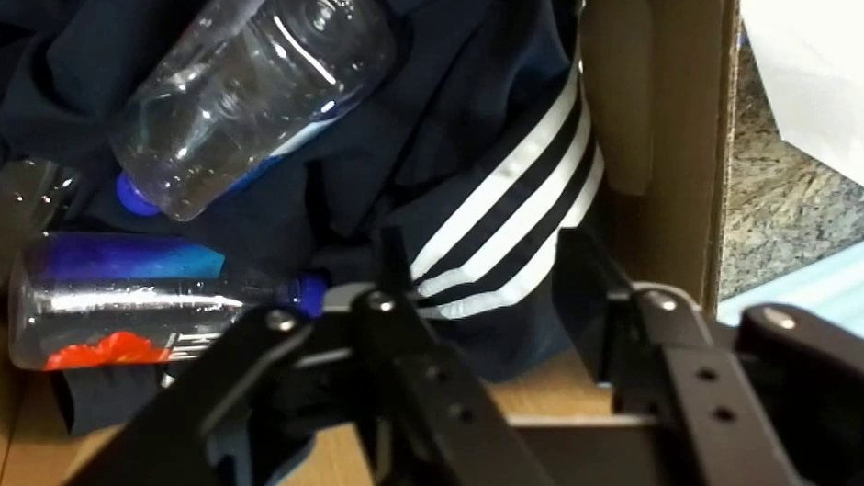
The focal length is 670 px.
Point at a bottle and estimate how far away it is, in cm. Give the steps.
Position in the image: (281, 55)
Edge pixels: (182, 35), (296, 148)
Span in pixels = √((296 - 182)² + (148 - 35)²) = 161 px
True span ≈ 6.5 cm
Distance from the camera = focal length · true span / span in pixels = 670 · 6.5 / 161 = 27.0 cm
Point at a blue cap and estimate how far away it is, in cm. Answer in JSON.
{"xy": [309, 285], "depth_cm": 37.2}
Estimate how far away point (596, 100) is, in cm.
32.9
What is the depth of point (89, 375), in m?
0.38
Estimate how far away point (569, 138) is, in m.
0.29
